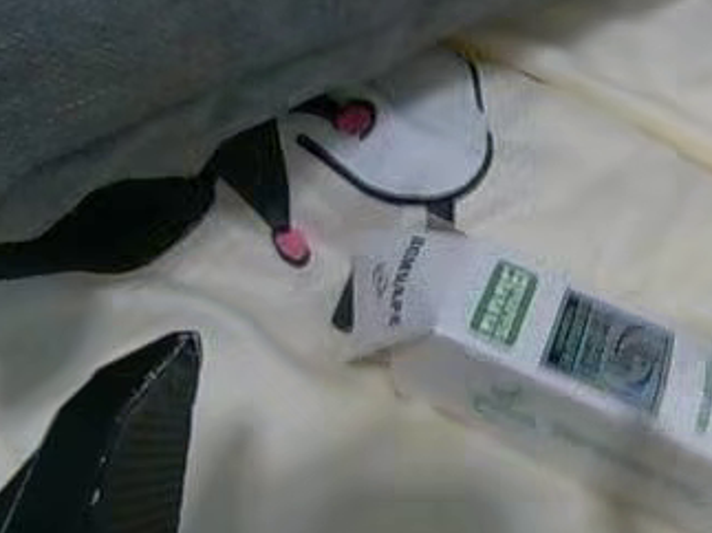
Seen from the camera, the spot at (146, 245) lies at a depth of 19.6 cm.
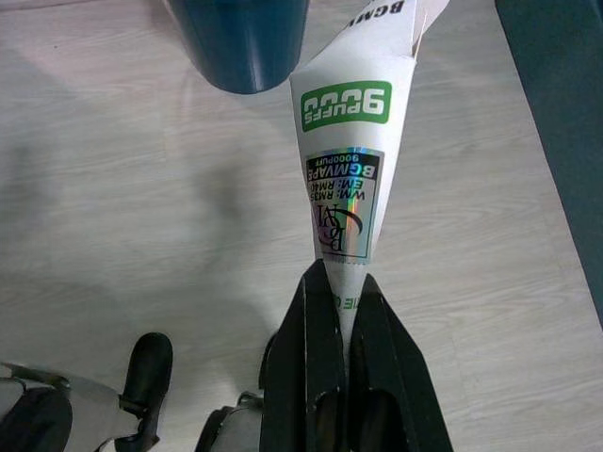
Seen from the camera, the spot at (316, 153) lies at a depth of 7.5 cm.
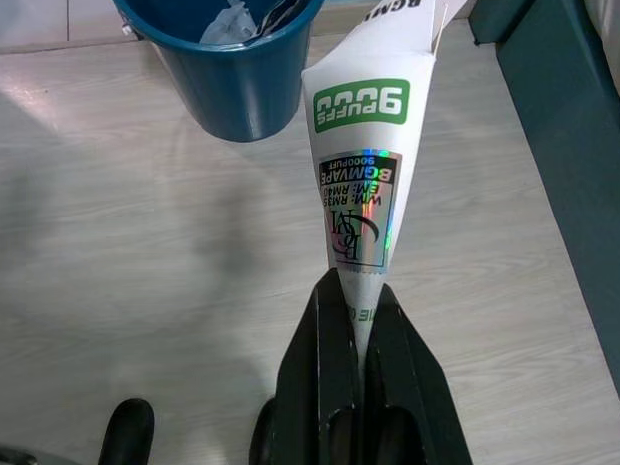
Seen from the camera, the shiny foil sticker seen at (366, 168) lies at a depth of 7.1 cm.
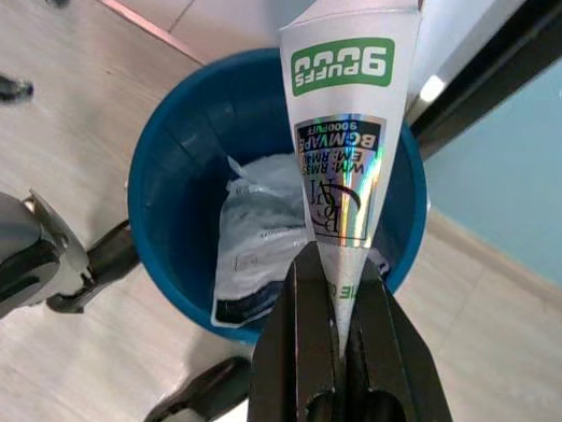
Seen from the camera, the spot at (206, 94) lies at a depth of 45.6 cm.
